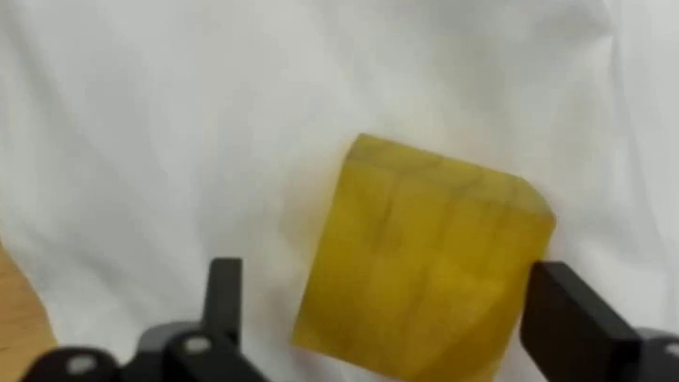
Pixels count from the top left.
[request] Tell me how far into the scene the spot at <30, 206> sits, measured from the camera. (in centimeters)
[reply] 22.3 centimetres
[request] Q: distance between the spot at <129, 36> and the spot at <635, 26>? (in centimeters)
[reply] 14.6 centimetres
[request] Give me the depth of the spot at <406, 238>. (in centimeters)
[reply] 16.4 centimetres
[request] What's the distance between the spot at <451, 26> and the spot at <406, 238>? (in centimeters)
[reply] 7.3 centimetres
